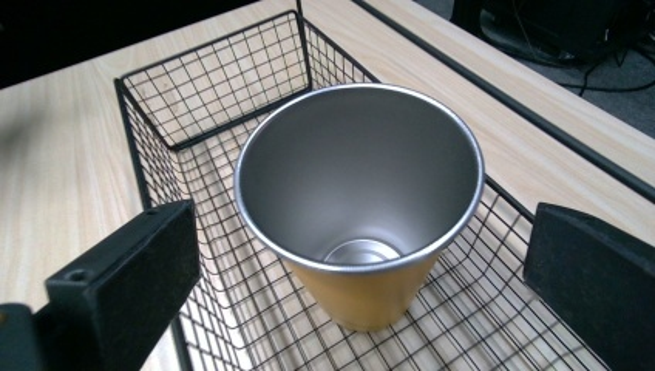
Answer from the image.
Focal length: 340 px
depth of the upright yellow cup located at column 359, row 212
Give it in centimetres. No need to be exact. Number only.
20
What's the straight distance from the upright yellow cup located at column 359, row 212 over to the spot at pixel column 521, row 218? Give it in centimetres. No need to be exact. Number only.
11
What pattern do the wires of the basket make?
A grid of squares
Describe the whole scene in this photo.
A metal cup with a golden-yellow outside and a grey inside stands in a black wire basket. The basket rests on a light wood-look surface, and dark gripper fingers show at the left and right edges. Some dark objects and cables are in the background at the upper right.
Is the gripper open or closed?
Open
